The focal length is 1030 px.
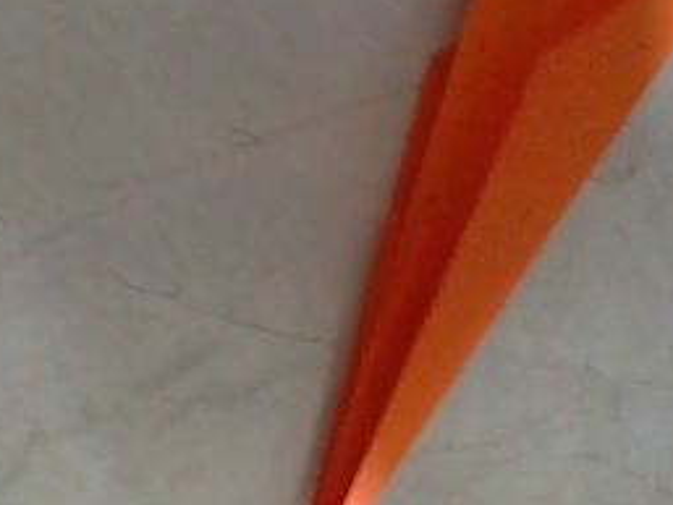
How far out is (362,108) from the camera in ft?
0.802

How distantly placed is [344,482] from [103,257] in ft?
0.257

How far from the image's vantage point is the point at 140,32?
0.684 ft

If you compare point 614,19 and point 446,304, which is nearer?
point 446,304

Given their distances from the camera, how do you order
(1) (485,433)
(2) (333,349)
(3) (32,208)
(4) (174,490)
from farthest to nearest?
(1) (485,433) > (2) (333,349) > (4) (174,490) > (3) (32,208)

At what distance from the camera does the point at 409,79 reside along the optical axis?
0.829ft

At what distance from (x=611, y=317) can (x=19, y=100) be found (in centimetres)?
17.9

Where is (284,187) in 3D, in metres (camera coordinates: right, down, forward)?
(-0.012, -0.015, 0.231)

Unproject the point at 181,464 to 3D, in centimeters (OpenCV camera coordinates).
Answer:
(-3.3, 4.4, 21.7)

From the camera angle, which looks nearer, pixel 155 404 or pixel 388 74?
pixel 155 404

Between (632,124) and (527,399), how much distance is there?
85 millimetres

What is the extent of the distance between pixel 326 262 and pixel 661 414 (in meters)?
0.128

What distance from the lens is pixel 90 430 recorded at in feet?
0.670

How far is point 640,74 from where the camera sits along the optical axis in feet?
0.939

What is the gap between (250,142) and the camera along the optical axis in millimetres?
226

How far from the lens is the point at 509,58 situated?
264 millimetres

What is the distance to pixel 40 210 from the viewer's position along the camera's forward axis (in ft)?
0.644

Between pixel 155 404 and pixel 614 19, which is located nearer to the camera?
pixel 155 404

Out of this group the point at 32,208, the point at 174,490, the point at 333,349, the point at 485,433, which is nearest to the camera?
the point at 32,208

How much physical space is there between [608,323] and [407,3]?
10.9cm

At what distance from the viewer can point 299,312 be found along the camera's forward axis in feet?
0.770

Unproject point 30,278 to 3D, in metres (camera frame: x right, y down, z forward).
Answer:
(-0.060, 0.005, 0.195)
